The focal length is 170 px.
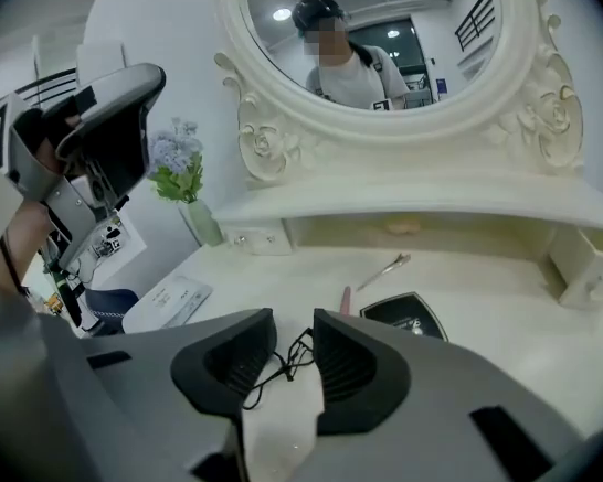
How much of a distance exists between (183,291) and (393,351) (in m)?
0.328

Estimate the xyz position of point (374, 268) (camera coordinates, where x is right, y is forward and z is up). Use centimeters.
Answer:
(9.8, 21.2, -3.8)

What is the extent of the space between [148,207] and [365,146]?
0.914 metres

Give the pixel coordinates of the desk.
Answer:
[473, 281]

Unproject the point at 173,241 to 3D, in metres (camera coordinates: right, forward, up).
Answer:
(-0.665, 0.744, -0.009)

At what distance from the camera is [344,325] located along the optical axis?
8.3 cm

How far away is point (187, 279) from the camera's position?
11.88 inches

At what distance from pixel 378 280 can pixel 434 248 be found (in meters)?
0.101

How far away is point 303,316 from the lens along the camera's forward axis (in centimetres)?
18.6

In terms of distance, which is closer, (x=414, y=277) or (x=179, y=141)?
(x=414, y=277)

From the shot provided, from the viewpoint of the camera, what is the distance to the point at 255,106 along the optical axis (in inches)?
9.99

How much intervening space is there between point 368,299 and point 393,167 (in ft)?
0.664

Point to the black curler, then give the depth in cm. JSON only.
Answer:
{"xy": [279, 370], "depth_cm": 13.5}

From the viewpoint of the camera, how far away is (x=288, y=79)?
8.54 inches

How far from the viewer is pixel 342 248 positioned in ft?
0.866

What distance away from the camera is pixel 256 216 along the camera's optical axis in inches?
10.20

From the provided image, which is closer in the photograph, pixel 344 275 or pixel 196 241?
pixel 344 275

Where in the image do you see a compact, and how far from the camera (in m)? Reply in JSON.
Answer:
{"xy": [406, 312], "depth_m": 0.135}

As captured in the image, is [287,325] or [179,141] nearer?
[287,325]

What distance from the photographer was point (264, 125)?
27.6 centimetres
